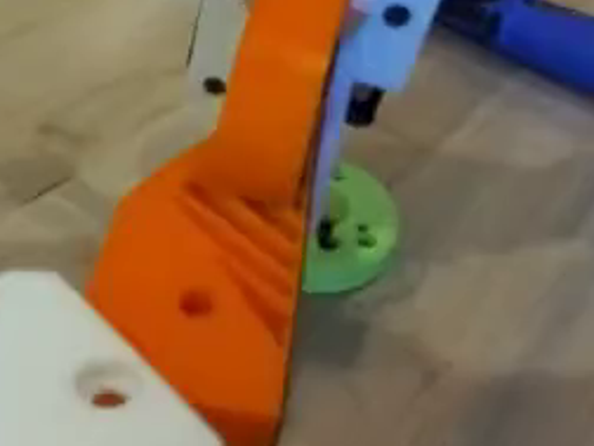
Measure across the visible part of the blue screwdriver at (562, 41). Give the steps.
Real size ≈ 4.5 cm
Edge pixels: (551, 76), (574, 9)
Apparent size = √((574 - 551)² + (76 - 9)²) = 71 px
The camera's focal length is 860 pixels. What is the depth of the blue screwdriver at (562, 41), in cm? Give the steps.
Distance = focal length · real size / apparent size = 860 · 4.5 / 71 = 54.5 cm
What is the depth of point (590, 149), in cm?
51.8
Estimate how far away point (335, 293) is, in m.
0.403
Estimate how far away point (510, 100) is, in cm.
55.6
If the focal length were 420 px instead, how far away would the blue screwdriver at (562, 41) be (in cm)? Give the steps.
Distance = focal length · real size / apparent size = 420 · 4.5 / 71 = 26.6 cm
